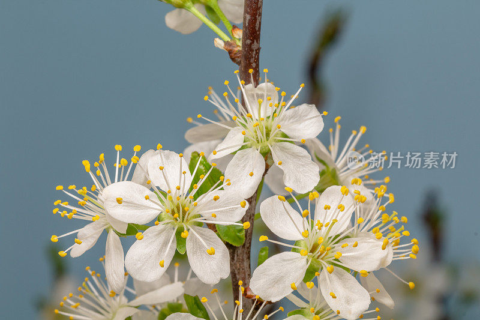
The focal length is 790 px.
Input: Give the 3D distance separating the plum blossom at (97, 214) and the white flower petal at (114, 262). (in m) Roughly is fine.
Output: 0.01m
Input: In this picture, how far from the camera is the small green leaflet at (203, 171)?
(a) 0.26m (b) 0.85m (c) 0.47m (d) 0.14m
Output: (d)
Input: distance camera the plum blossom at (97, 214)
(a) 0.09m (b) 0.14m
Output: (b)
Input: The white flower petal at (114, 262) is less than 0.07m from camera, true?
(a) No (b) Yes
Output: (a)
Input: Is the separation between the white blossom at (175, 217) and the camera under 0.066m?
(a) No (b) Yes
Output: (a)
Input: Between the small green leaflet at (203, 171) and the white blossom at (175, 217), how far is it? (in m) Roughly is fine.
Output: 0.01m
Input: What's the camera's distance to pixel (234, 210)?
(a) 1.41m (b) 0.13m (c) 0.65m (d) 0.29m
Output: (b)
